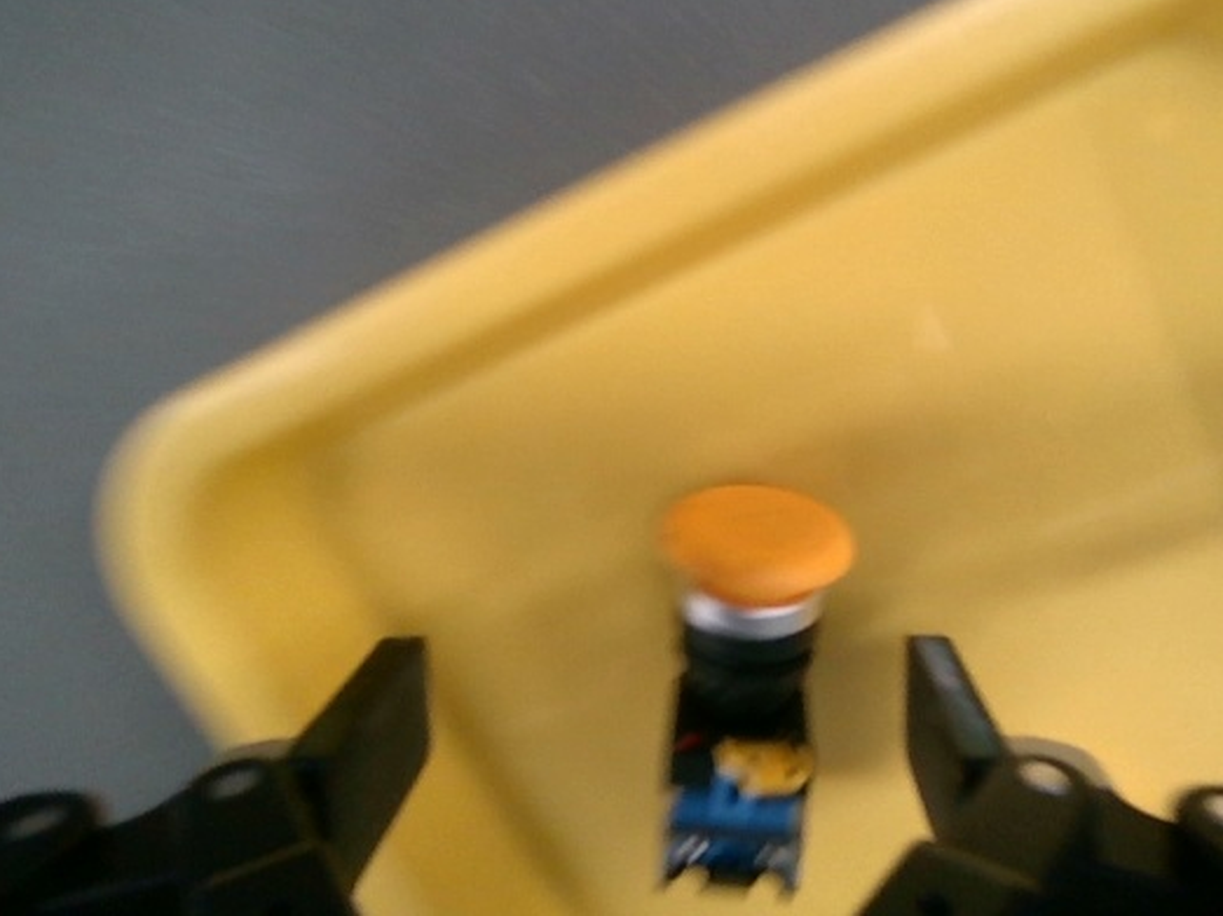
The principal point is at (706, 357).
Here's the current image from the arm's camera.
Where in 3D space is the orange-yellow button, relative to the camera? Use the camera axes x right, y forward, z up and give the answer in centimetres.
1.0, 17.7, -3.7
